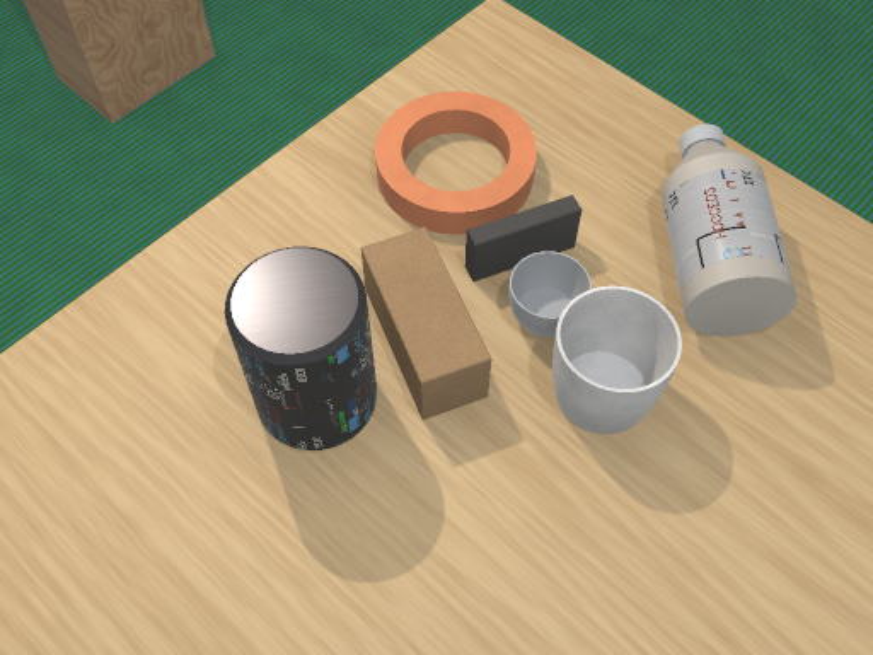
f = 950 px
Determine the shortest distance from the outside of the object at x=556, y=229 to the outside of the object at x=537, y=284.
0.6 inches
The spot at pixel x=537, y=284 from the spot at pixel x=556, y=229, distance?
1.5 inches
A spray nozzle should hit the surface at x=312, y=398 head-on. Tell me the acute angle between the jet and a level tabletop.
0°
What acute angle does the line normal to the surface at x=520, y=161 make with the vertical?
0°
